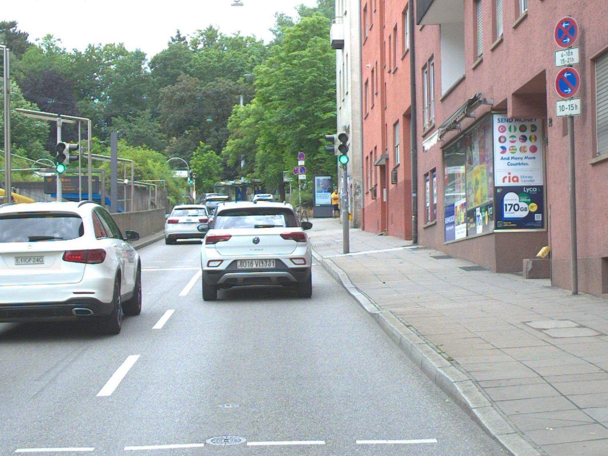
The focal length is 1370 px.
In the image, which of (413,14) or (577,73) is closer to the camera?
(577,73)

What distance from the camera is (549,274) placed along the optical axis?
23000 millimetres

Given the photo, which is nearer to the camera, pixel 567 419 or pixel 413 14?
pixel 567 419

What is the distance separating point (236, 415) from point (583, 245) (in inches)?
367

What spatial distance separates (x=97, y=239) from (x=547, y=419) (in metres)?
7.50

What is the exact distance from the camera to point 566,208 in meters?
20.0

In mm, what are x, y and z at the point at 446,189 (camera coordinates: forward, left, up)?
(34017, -3534, 954)

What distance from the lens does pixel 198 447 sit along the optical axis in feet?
29.5

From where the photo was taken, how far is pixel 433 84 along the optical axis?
3578 centimetres

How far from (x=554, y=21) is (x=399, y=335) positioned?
742 cm

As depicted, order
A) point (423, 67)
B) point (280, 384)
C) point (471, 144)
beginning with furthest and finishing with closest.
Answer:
point (423, 67) > point (471, 144) > point (280, 384)

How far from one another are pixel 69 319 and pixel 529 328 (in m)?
5.08

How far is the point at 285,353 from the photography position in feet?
48.0

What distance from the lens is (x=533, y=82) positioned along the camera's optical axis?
73.5 feet

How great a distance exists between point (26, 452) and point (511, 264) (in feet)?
55.4

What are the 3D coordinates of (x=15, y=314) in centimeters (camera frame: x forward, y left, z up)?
(1527, 321, -96)

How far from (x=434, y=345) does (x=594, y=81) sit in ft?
18.8

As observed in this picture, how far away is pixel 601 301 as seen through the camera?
17637 millimetres

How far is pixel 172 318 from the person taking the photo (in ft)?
62.5

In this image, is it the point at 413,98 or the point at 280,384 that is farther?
the point at 413,98

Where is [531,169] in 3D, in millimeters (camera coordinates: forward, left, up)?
(24913, -4147, 1052)

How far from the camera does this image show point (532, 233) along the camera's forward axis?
24.8 metres

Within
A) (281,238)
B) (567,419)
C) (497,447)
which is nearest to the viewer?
(497,447)
